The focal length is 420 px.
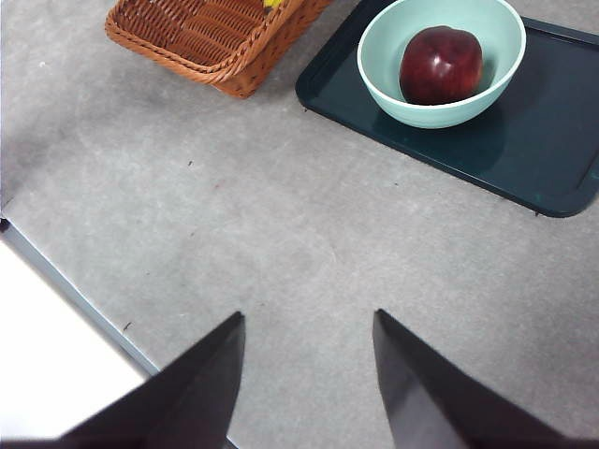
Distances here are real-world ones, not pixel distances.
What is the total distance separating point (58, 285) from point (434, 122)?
35.5 cm

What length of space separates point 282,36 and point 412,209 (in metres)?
0.213

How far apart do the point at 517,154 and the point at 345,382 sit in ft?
0.695

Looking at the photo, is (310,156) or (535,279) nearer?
(535,279)

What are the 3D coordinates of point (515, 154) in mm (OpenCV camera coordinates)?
(159, -52, 323)

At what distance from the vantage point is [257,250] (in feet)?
1.143

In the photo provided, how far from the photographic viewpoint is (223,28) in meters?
0.467

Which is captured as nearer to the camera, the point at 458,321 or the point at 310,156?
the point at 458,321

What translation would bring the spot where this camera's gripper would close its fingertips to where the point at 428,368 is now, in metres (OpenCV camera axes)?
(0.024, 0.000, -0.036)

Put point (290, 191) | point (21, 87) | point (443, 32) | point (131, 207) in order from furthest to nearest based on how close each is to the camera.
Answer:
point (21, 87)
point (131, 207)
point (290, 191)
point (443, 32)

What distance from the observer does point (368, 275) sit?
316 mm

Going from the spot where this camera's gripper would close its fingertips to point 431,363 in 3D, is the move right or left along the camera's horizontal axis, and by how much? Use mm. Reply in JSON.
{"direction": "right", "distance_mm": 25}

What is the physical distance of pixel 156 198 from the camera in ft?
1.309

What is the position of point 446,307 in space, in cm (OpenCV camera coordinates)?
(9.7, 5.8, 29.3)

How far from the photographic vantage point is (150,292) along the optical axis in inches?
14.07

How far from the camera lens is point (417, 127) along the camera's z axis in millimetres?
355

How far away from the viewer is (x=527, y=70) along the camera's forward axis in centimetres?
35.3

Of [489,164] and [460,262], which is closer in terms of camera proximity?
[460,262]

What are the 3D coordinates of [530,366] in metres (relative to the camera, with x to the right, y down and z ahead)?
(0.140, 0.090, 0.265)

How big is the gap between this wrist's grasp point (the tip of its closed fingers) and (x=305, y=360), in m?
0.191

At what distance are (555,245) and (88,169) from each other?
1.405 feet

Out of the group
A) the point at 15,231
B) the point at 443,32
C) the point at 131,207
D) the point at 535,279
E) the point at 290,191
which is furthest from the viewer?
the point at 15,231

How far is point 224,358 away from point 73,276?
345 millimetres

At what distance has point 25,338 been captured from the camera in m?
0.370

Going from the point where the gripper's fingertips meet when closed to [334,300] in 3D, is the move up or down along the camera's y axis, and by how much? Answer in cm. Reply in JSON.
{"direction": "down", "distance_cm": 2.8}

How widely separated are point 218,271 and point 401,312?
5.94 inches

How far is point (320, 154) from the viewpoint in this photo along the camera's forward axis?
0.373 meters
